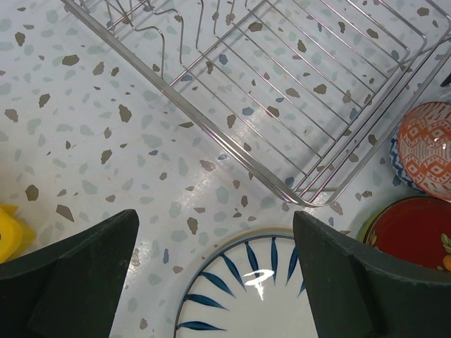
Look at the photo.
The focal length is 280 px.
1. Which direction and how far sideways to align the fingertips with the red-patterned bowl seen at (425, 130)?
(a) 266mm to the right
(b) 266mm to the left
(a)
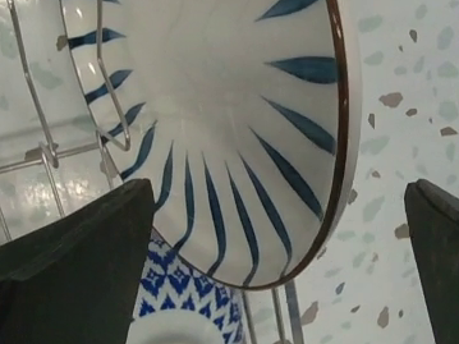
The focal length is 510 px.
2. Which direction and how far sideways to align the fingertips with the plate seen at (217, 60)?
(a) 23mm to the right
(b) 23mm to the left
(b)
